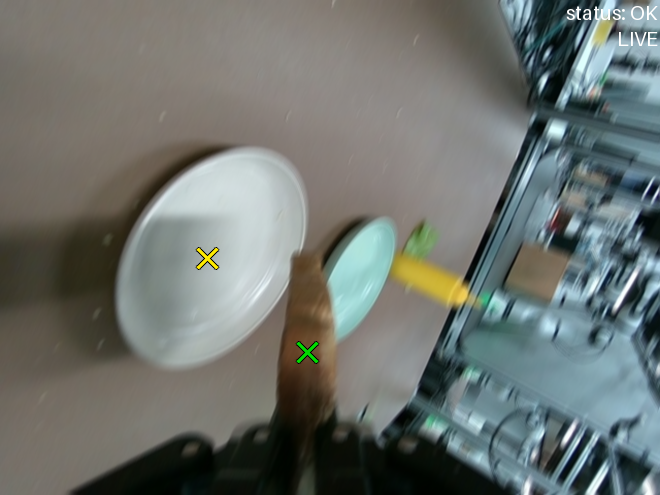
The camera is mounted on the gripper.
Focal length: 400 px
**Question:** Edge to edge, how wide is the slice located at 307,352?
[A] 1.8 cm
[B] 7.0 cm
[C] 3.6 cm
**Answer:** A

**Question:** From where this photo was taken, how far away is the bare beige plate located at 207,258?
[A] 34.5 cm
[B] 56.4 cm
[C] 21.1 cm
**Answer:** A

